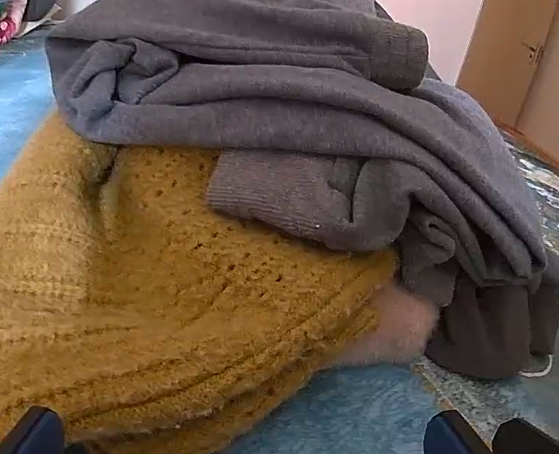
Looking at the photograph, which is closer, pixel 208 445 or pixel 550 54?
pixel 208 445

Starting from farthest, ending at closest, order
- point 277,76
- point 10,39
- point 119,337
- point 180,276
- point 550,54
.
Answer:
point 550,54 > point 10,39 > point 277,76 > point 180,276 > point 119,337

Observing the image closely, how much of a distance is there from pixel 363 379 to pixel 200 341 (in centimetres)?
10.5

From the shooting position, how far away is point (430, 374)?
0.225 metres

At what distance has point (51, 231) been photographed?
0.164 meters

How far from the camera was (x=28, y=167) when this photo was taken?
0.605 ft

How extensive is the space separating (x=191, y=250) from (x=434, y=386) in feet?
0.491

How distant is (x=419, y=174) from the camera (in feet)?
0.593

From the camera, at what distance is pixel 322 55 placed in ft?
0.771

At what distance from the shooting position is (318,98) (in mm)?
193

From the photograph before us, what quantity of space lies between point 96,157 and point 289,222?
0.103 metres

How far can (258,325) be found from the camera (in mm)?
153

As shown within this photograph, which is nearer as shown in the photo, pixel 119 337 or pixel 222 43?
pixel 119 337

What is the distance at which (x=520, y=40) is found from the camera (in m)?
2.506

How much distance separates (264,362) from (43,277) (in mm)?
91

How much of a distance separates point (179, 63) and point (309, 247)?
0.125 meters

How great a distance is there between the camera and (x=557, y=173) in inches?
39.74

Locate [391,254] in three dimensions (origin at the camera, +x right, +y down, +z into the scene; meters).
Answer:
(0.053, 0.012, 0.200)

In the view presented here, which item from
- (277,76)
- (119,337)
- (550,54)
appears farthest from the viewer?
(550,54)

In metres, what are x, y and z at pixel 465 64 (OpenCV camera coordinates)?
(0.807, -0.716, 1.685)

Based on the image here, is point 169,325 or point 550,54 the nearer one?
point 169,325

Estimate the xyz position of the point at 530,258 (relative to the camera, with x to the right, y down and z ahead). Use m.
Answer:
(0.138, 0.013, 0.211)

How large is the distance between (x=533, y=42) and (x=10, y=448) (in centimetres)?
330.3
